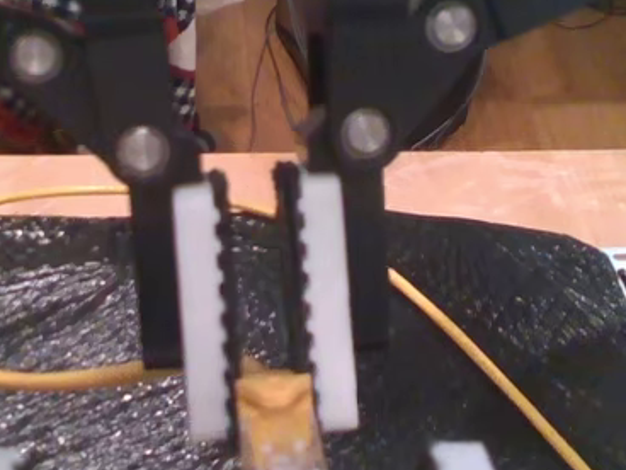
**Does the point at x=278, y=92 appear closer to the camera than the point at x=407, y=349 in this picture? Reply YES or NO.**
NO

**distance from camera to the point at x=358, y=137 in mm?**
150mm

**The point at x=4, y=418 nearer to the lens than the point at x=528, y=332? Reply YES or NO.**
YES

**Estimate how far from the lens the point at x=616, y=423 is. [mm]**
515mm

**the point at x=330, y=445 further than 300mm from cam
Reply YES or NO.**
YES

**Using depth, how far is the point at x=528, y=332 from the point at x=4, y=418 in mm?**
269mm

